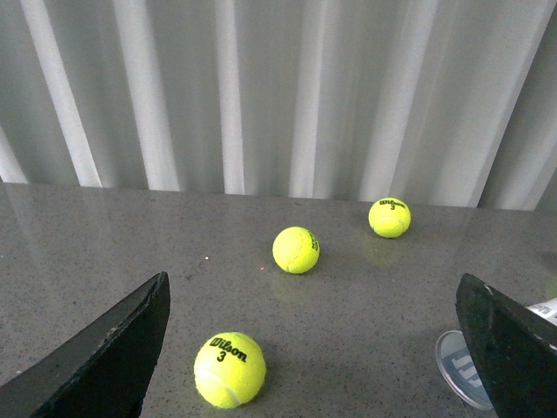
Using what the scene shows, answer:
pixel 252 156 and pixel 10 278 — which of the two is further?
pixel 252 156

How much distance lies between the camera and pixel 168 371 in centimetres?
36.3

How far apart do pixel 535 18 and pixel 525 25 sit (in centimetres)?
1.3

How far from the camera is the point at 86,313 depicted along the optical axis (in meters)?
0.421

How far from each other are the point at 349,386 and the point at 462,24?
0.557 m

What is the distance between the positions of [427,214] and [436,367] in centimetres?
36.2

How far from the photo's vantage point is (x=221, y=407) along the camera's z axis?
31.2cm

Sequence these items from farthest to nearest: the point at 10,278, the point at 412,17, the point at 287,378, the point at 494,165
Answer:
the point at 494,165 > the point at 412,17 > the point at 10,278 > the point at 287,378

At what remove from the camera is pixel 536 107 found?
61.1 centimetres

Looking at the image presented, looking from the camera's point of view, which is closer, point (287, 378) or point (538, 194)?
point (287, 378)

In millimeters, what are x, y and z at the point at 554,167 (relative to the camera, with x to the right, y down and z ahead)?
(524, -79, 660)

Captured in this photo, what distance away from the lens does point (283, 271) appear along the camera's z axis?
1.678 feet

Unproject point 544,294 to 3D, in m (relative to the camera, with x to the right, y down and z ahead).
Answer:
(0.386, 0.124, 0.503)

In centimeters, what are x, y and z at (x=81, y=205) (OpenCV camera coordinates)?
(-36.0, -0.7, 63.6)

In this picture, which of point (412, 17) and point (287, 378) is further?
point (412, 17)

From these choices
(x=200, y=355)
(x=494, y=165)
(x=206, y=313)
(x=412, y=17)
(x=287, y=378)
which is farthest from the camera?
(x=494, y=165)

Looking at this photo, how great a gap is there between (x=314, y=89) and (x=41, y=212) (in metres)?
0.521

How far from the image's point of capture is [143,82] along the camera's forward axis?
582 mm

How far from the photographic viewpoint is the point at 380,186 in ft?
2.269

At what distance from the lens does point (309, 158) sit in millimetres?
658

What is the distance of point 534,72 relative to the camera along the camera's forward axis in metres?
0.587

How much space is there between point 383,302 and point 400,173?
299 mm

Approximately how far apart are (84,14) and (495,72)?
66.8 centimetres
